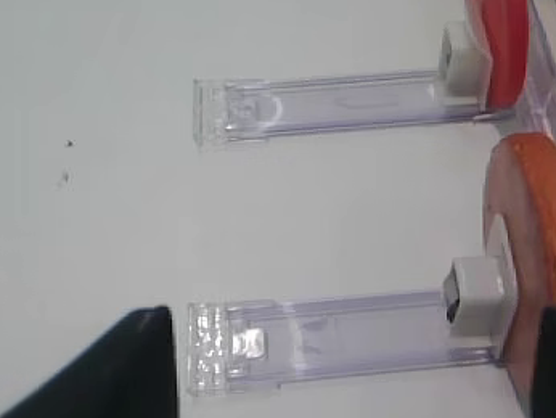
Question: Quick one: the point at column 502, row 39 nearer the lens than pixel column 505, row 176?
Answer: no

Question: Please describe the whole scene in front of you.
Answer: Two transparent strips lie roughly parallel on a plain white surface, one above the other in the view. At their right ends are white block-like pieces beside rounded pieces, red on the upper one and orange-brown on the lower one. A few small dark specks mark the surface at the left, and dark blurry shapes show at the lower left and lower right edges.

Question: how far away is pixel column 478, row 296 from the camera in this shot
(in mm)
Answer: Looks like 292 mm.

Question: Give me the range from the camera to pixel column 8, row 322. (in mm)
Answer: Maybe 360 mm.

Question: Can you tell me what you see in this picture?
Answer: I see two clear strips on a white surface, each with a white block-like piece and a rounded red or orange piece at its right end.

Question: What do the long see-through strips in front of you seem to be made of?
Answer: Clear plastic

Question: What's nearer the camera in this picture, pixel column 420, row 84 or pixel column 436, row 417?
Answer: Pixel column 436, row 417 is nearer the lens.

